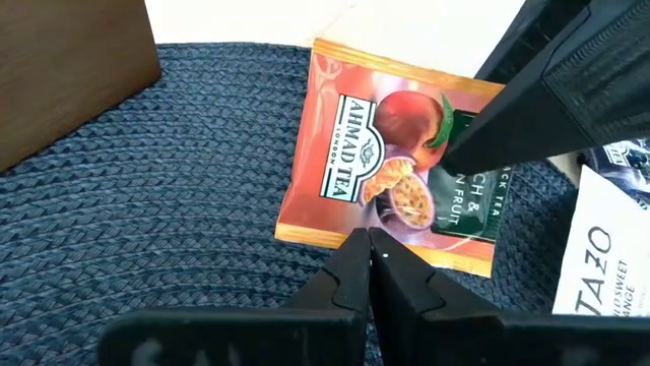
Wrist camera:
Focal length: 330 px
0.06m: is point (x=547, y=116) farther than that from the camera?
yes
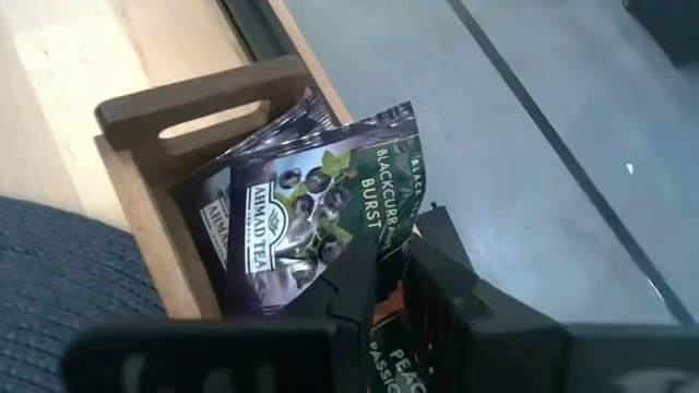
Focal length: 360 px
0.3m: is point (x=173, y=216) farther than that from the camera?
no
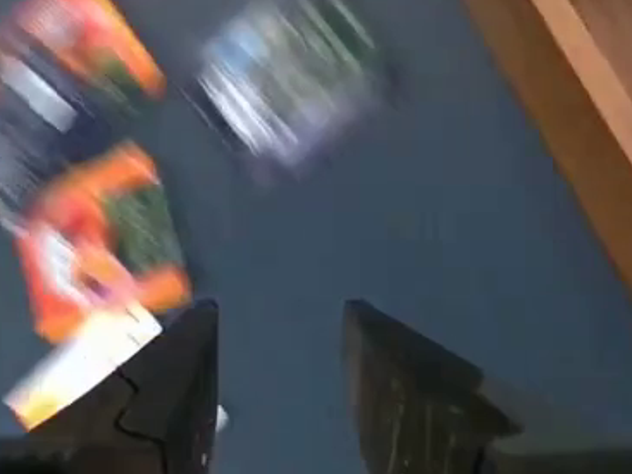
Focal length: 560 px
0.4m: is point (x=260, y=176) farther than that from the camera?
no
